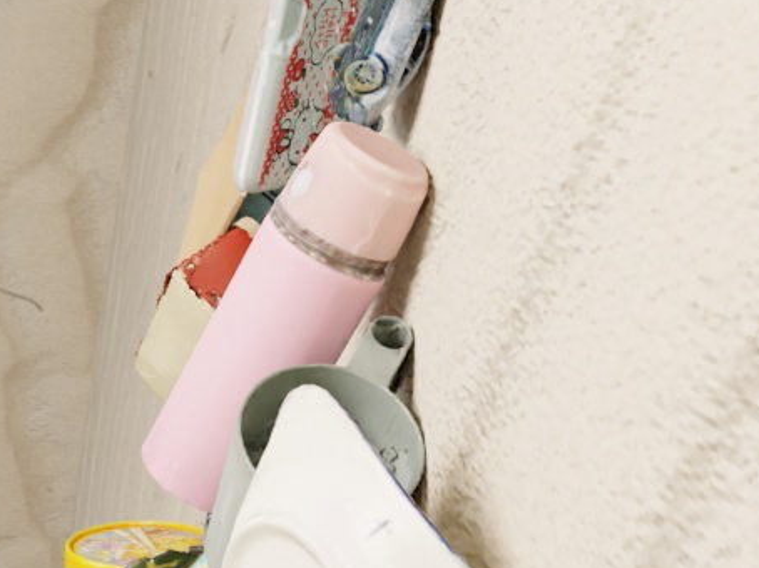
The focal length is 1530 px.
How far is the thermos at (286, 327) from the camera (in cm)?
75.8
